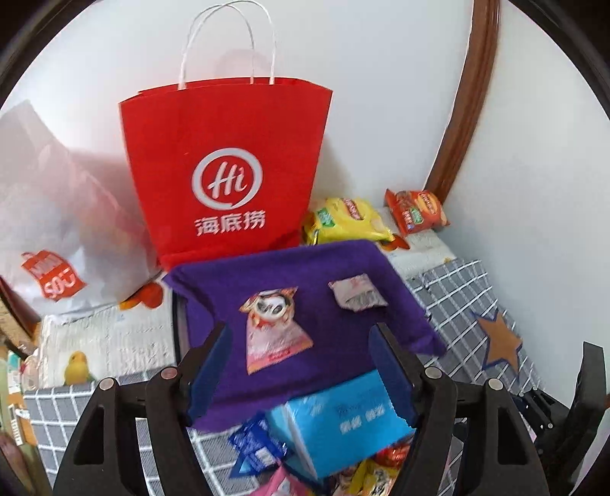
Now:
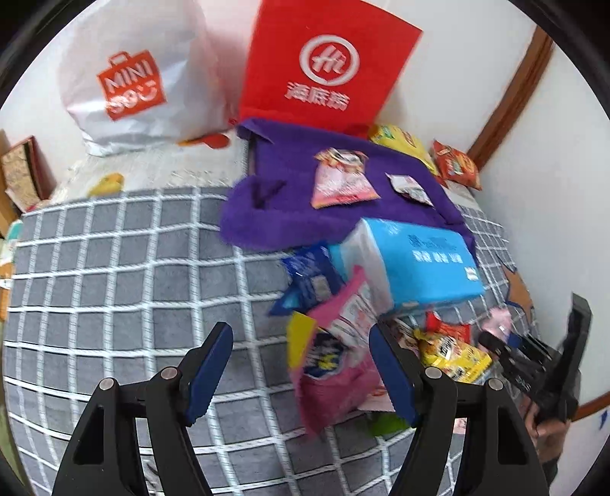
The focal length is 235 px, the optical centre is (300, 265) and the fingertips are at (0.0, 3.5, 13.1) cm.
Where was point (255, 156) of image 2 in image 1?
[186, 319]
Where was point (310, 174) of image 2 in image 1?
[242, 324]
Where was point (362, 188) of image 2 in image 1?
[292, 340]
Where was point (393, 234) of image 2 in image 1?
[317, 414]
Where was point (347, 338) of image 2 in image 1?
out of view
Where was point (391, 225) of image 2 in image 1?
[315, 402]
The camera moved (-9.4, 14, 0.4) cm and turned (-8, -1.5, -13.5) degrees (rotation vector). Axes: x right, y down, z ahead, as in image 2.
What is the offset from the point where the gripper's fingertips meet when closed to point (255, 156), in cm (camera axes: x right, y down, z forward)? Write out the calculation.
In image 1: (186, 319)
Lens distortion: too large to triangulate
Depth ≈ 28.8 cm
Right of the camera ≈ -6.1 cm
Down from the camera ≈ -14.6 cm
From the fingertips = (right, down, depth) − fingertips = (-6.1, -14.6, 28.8) − (0.0, 3.5, 13.1) = (-6.1, -18.1, 15.7) cm
Between the fingers? no
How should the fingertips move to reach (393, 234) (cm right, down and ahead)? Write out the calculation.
In image 1: (317, 414)
Lens distortion: too large to triangulate
Depth ≈ 20.0 cm
Right of the camera ≈ 8.4 cm
Down from the camera ≈ -2.8 cm
From the fingertips = (right, down, depth) − fingertips = (8.4, -2.8, 20.0) − (0.0, 3.5, 13.1) = (8.4, -6.3, 6.9) cm
Between the fingers? no
